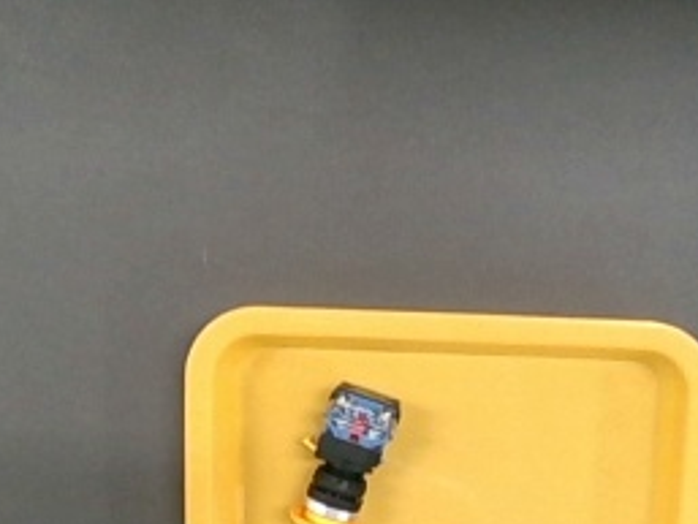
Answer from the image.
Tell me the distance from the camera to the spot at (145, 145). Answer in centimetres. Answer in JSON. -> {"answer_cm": 56.0}
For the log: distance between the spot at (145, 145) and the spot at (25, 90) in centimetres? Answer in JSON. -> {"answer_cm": 6.9}
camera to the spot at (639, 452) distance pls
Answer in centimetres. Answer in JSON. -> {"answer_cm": 54.2}
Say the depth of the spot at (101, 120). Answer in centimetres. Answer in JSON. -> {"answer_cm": 56.2}
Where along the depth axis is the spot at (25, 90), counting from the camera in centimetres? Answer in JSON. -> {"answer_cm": 56.5}
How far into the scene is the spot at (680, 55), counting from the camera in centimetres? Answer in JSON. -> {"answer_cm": 53.5}
